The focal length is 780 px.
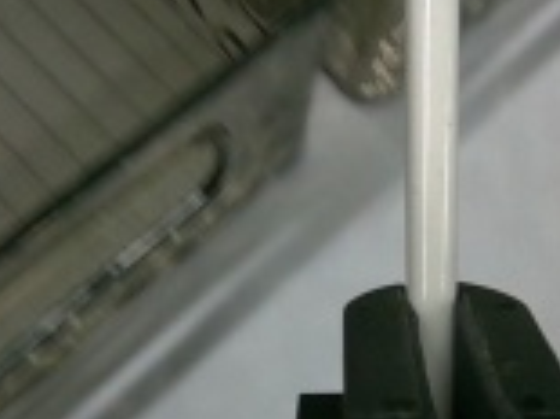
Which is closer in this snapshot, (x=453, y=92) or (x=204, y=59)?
(x=453, y=92)

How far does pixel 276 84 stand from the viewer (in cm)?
15.6

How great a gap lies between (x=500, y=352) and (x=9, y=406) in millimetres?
140

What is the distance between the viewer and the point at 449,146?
0.309 ft

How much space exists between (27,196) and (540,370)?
156 mm

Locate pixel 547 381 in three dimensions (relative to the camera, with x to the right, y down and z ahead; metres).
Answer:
(0.027, 0.017, 0.076)

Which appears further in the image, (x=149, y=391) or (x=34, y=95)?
(x=34, y=95)

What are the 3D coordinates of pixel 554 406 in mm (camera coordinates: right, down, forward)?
(26, 19, 72)

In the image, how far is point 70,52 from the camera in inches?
8.63

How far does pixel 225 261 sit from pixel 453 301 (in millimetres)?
115

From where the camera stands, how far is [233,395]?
193mm

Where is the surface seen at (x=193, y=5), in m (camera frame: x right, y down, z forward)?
(-0.023, -0.055, 0.225)

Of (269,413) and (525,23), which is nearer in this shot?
(269,413)

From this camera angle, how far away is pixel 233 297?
0.201 m

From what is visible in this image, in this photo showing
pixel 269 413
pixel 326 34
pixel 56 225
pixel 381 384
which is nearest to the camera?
pixel 381 384

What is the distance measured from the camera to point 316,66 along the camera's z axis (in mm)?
166

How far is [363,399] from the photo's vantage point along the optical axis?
75 millimetres

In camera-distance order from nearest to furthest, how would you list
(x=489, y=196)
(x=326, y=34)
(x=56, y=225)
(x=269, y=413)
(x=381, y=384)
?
(x=381, y=384)
(x=56, y=225)
(x=326, y=34)
(x=269, y=413)
(x=489, y=196)

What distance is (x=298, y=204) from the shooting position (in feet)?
0.690

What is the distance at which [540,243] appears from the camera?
0.686 ft

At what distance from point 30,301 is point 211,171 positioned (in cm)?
4.4

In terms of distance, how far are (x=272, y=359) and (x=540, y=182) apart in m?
0.089

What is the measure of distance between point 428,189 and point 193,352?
4.60 inches
